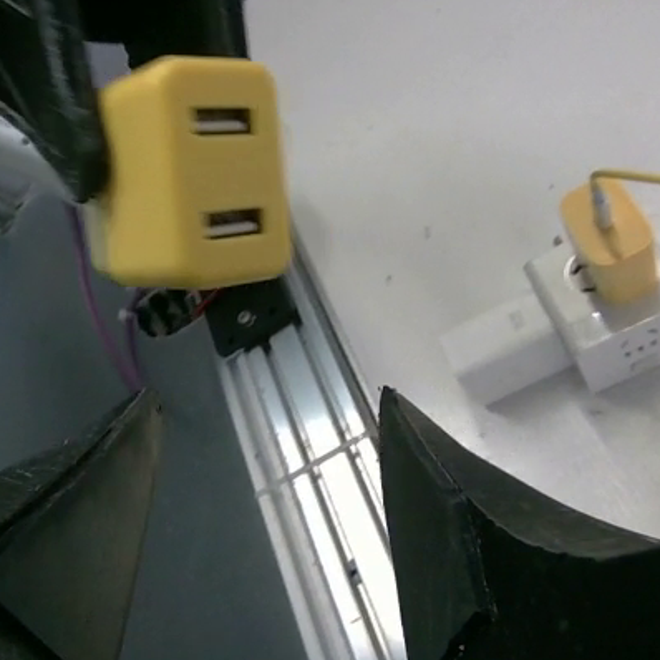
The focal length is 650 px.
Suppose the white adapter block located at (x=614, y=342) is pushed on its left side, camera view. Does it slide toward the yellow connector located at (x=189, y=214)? no
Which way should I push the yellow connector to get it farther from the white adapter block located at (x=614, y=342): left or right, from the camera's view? left
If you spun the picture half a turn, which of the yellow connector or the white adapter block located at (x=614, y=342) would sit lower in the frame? the yellow connector
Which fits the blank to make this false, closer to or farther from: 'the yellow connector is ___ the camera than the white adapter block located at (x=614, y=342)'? farther from
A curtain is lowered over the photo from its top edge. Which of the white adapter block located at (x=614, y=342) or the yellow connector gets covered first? the yellow connector
